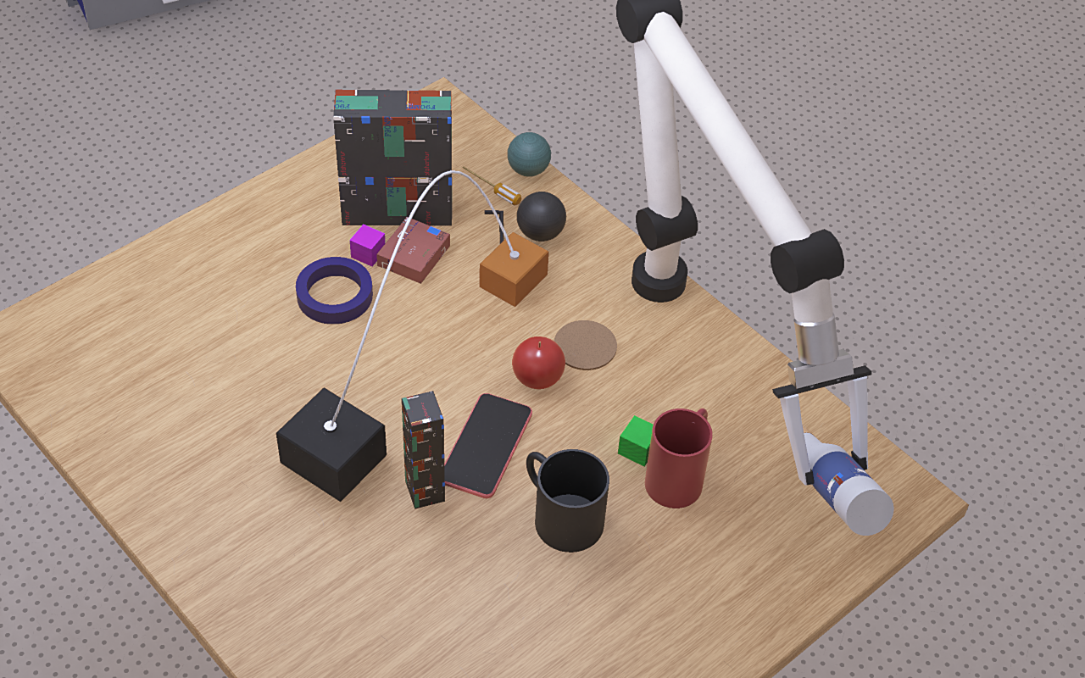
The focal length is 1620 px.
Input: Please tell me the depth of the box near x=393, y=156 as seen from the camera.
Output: Roughly 2.28 m from the viewpoint.
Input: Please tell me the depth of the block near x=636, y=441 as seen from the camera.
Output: Roughly 2.10 m from the viewpoint.
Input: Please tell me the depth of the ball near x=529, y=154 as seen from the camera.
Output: Roughly 2.41 m from the viewpoint.
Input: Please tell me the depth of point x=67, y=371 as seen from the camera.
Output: Roughly 2.19 m from the viewpoint.
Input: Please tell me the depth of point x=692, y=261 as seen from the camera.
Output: Roughly 3.39 m from the viewpoint.
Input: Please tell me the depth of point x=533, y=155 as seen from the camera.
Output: Roughly 2.41 m from the viewpoint.
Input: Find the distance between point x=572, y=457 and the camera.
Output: It's roughly 2.02 m from the lens.
